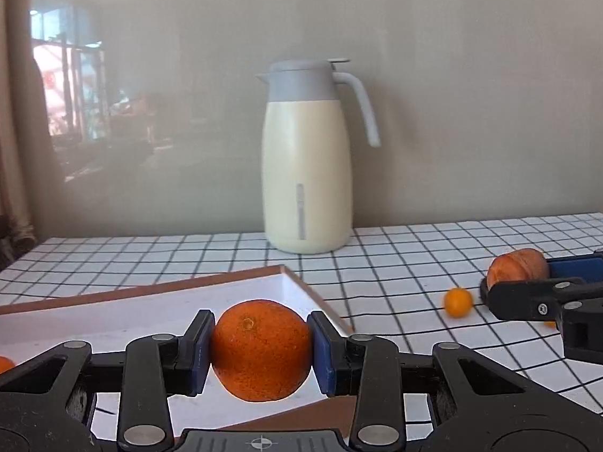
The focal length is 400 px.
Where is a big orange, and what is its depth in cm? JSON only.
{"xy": [260, 348], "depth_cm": 12.1}
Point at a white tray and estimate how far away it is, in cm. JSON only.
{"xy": [112, 319], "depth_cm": 38.4}
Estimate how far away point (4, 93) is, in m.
0.630
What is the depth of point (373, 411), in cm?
6.8
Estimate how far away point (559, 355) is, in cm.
28.2
